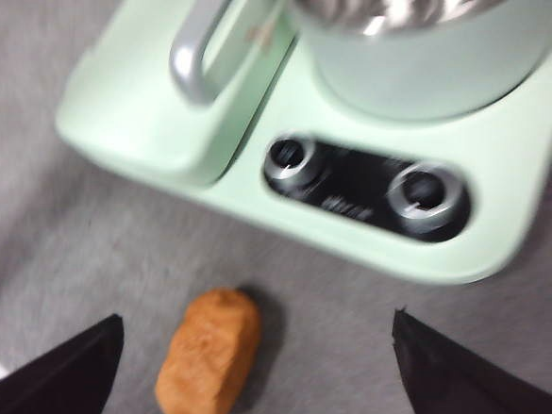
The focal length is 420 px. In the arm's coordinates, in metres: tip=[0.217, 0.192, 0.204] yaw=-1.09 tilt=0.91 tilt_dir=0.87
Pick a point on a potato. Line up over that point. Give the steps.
Potato: at (209, 359)
Where the gripper would land: (380, 384)
Error right in the picture ≈ -0.096 m
Error up in the picture ≈ 0.013 m
Picture right, in the arm's axes = (cos(yaw), sin(yaw)) = (cos(-1.09), sin(-1.09)) = (0.462, -0.887)
Picture up, in the arm's axes = (-sin(yaw), cos(yaw)) = (0.887, 0.462)
Move = error right * picture right + error up * picture up = -0.096 * (0.462, -0.887) + 0.013 * (0.887, 0.462) = (-0.033, 0.091) m
New position = tip + move = (0.217, 0.192) + (-0.033, 0.091) = (0.184, 0.283) m
Length of the move = sqrt((-0.033)^2 + 0.091^2) = 0.097 m
Lined up to begin with (within 0.02 m)? 0.097 >= 0.02, so no
